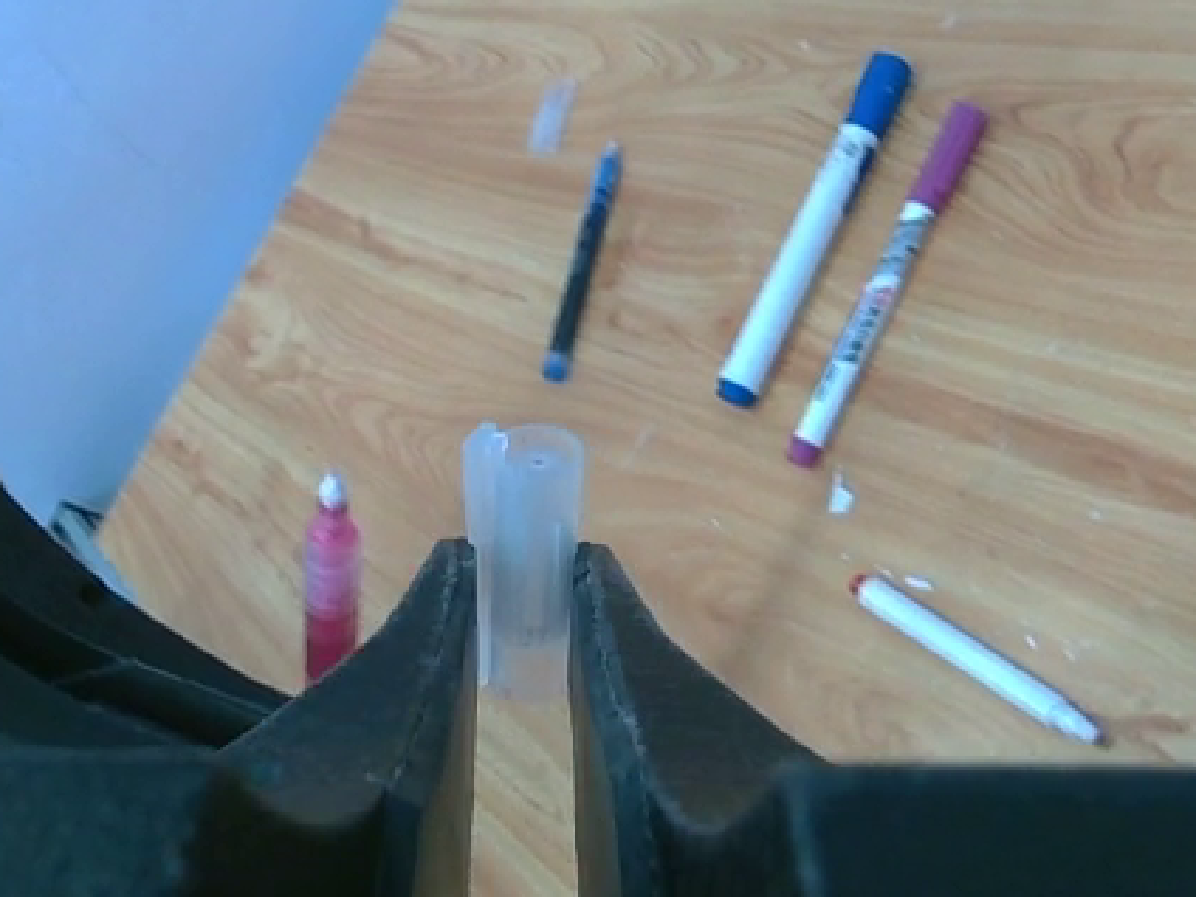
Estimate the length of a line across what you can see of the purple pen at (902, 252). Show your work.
Real size ≈ 13.9 cm
Edge pixels: (801, 463), (974, 104)
Size in pixels = √((974 − 801)² + (463 − 104)²) = 399 px
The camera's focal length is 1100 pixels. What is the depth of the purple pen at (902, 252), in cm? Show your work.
Depth = focal length × real size / size in pixels = 1100 × 13.9 / 399 = 38.3 cm
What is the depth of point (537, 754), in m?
0.408
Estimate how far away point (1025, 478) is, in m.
0.327
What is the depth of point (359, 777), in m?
0.074
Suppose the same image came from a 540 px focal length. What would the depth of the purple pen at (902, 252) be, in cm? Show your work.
Depth = focal length × real size / size in pixels = 540 × 13.9 / 399 = 18.8 cm
